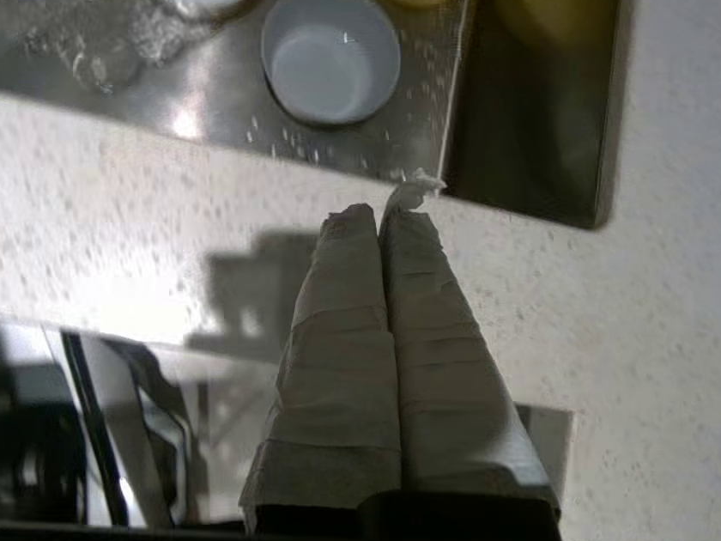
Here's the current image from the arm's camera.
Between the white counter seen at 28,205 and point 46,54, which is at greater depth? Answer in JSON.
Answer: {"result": "point 46,54"}
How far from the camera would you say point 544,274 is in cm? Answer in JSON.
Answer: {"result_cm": 30.5}
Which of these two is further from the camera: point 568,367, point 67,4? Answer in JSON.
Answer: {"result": "point 67,4"}
